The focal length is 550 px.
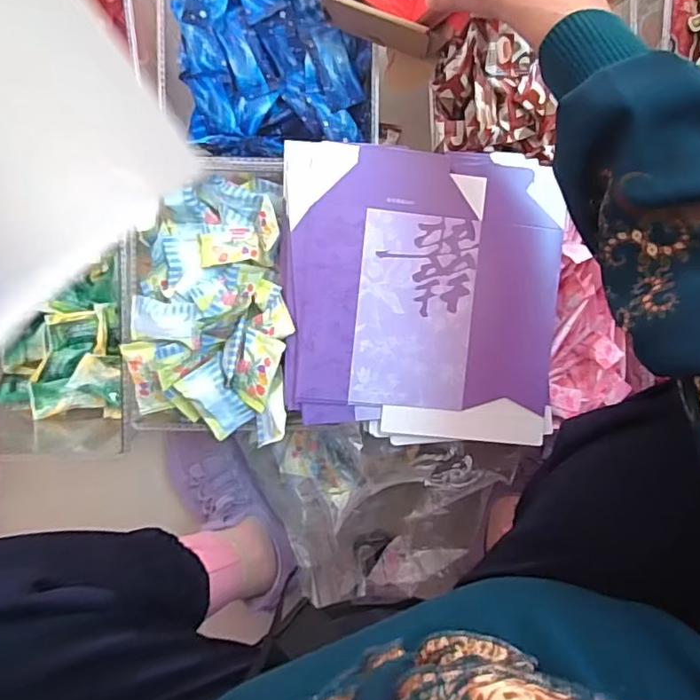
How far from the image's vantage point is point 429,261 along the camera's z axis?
0.455m

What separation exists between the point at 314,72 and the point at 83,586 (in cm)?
41.3

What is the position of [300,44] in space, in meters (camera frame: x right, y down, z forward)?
(-0.040, -0.264, 0.459)

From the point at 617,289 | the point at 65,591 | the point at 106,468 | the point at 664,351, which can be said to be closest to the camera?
the point at 664,351

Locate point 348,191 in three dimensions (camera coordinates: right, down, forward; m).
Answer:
(0.002, -0.133, 0.445)

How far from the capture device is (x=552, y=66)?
281 mm

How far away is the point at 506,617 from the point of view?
10.18 inches

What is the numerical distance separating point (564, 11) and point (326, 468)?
467mm

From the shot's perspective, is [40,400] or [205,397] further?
[40,400]

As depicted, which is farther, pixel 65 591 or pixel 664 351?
pixel 65 591

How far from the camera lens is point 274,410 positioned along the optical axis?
1.607ft

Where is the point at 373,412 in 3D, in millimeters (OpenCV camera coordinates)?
(25, 49, 479)

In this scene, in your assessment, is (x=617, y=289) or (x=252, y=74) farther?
(x=252, y=74)

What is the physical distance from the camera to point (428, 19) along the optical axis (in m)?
0.408

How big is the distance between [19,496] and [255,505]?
0.285 meters

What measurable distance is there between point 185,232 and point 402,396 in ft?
0.803

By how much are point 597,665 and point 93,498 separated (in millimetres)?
657

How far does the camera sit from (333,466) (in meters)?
0.597

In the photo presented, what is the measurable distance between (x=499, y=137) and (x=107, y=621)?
0.447 m

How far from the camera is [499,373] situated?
0.477 m

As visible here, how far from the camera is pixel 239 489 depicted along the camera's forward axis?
0.587 meters

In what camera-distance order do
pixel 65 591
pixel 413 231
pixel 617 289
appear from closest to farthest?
pixel 617 289, pixel 65 591, pixel 413 231

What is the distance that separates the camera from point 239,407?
50.5 centimetres
